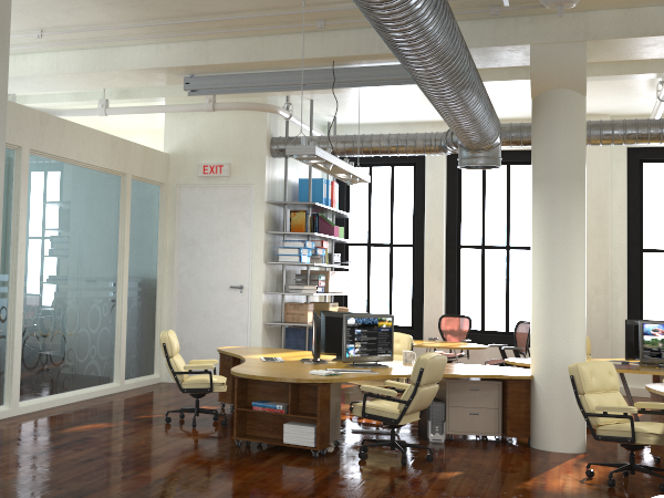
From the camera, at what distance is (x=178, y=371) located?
10.7m

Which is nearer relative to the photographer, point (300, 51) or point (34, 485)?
point (34, 485)

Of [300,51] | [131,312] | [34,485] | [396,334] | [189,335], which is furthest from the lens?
[189,335]

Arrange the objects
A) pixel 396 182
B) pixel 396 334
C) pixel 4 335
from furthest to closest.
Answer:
pixel 396 182 > pixel 396 334 > pixel 4 335

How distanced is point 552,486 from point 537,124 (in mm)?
3924

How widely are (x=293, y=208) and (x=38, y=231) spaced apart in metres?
5.46

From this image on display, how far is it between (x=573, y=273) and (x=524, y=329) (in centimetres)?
476

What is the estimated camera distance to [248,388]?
390 inches

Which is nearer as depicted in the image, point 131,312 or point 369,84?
point 369,84

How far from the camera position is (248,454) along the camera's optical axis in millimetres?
9368

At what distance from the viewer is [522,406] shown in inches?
439

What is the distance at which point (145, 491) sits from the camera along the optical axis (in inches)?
292

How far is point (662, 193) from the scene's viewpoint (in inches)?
972

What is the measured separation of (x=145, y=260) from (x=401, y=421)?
608cm

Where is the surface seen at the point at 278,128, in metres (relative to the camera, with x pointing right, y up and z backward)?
(-0.81, 1.85, -15.35)

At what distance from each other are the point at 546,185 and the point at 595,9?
1.82 metres

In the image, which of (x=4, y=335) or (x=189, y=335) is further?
(x=189, y=335)

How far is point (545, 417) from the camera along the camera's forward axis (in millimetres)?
10963

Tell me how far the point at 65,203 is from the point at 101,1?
3.00 metres

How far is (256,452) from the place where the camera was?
31.2ft

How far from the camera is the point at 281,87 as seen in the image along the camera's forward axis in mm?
11870

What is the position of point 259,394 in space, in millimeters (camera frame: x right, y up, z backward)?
(-713, -1435, -9879)

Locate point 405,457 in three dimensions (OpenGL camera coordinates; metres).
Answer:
(0.62, -1.87, -9.40)
